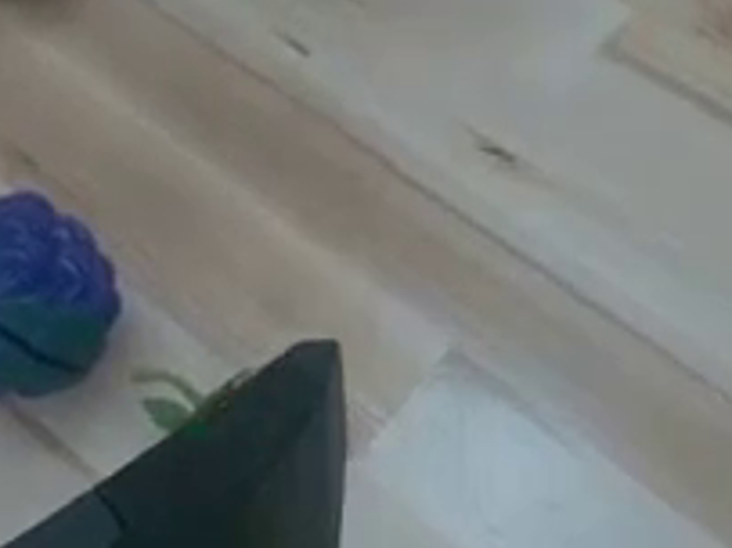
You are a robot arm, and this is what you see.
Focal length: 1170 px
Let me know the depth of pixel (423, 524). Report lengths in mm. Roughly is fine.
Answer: 317
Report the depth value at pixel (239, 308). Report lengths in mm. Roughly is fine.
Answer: 347
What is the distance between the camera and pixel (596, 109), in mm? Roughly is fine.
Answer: 370
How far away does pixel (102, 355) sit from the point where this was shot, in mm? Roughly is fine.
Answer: 341
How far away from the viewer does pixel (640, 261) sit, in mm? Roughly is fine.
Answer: 347
